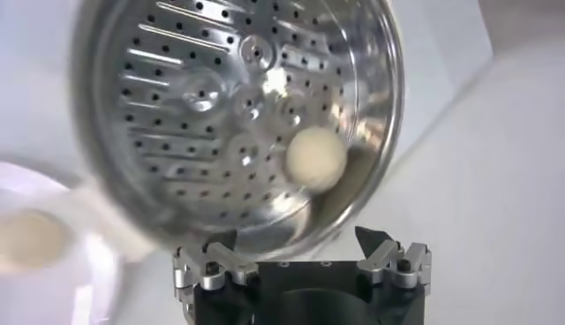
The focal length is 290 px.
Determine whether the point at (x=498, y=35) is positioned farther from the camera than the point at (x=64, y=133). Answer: Yes.
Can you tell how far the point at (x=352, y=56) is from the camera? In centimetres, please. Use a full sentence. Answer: The distance between the lens and the point at (x=352, y=56) is 31.8 centimeters.
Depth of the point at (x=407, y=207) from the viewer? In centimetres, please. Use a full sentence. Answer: The point at (x=407, y=207) is at a depth of 54.1 centimeters.
